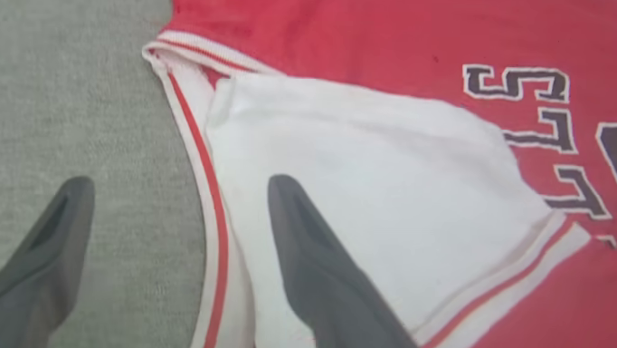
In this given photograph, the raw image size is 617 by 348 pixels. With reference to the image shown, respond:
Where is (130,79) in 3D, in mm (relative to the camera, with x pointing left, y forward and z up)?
(78, 187, 43)

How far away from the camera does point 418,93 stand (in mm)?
239

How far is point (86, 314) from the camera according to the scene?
0.140 meters

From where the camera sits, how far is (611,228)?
0.250 metres

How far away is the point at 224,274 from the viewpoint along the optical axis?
15.8cm

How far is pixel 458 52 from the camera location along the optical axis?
0.269 m

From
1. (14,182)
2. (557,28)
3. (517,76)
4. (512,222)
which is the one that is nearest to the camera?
(14,182)

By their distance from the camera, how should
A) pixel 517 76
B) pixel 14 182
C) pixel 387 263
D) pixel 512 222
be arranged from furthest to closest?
1. pixel 517 76
2. pixel 512 222
3. pixel 387 263
4. pixel 14 182

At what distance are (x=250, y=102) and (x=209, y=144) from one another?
0.087ft

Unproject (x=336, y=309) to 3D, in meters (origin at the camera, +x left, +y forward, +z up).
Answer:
(-0.004, 0.075, -0.022)

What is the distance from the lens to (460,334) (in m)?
0.178

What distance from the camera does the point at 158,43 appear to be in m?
0.192

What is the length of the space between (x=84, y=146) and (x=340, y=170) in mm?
106

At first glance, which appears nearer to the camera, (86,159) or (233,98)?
(86,159)

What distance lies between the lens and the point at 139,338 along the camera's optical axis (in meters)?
0.146

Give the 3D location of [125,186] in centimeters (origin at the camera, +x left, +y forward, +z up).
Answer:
(7.0, 16.3, -0.5)

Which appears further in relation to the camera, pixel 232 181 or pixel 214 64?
pixel 214 64

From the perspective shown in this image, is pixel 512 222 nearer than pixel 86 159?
No

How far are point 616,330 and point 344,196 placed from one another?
0.121 meters

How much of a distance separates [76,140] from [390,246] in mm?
131

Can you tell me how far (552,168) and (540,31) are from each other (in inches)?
4.03

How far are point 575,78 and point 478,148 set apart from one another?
123 mm

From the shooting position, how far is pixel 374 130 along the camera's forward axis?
0.680 feet
